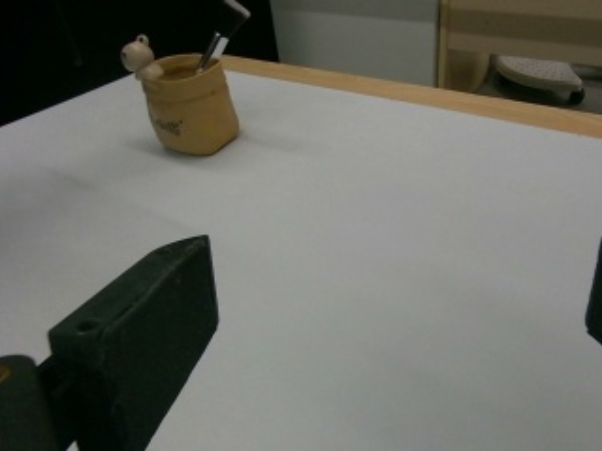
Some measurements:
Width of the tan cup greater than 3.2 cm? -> yep
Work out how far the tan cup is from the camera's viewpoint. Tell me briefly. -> The depth is 36.5 cm.
